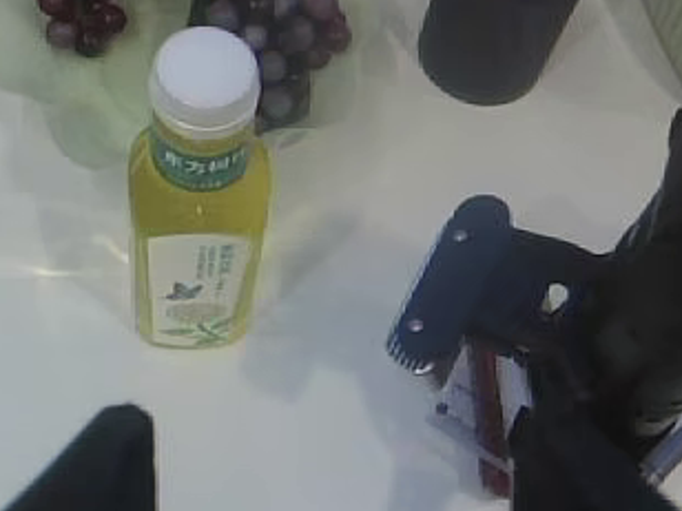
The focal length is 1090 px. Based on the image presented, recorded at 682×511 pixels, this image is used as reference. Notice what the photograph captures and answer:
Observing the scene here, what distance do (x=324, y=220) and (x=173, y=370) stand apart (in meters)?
0.120

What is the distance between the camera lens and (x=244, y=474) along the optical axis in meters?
0.536

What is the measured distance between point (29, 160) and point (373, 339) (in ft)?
0.697

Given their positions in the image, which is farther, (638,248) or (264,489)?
(264,489)

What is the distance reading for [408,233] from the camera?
609mm

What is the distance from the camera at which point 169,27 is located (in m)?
0.646

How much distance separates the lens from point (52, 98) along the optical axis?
591 millimetres

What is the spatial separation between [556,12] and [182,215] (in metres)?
0.261

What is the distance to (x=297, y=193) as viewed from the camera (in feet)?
2.003

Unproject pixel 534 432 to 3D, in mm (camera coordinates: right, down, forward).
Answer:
(20, 18, 114)

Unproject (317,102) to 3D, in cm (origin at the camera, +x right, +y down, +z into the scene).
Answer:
(-1.3, -8.4, 59.1)

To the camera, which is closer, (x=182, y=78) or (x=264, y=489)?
(x=182, y=78)

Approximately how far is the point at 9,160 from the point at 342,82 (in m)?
0.187

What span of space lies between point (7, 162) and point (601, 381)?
0.348 m

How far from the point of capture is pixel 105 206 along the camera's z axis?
0.589 metres

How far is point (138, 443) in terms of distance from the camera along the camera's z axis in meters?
0.108

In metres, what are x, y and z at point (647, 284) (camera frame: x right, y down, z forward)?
(0.099, 0.009, 0.357)

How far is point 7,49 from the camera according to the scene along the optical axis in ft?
1.898

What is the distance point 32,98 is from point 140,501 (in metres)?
0.539

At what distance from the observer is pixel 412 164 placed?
0.630 m

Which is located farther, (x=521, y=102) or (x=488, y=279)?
(x=521, y=102)

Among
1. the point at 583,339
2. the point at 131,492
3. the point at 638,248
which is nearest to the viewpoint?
the point at 131,492

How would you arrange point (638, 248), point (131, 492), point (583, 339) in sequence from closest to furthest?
1. point (131, 492)
2. point (638, 248)
3. point (583, 339)
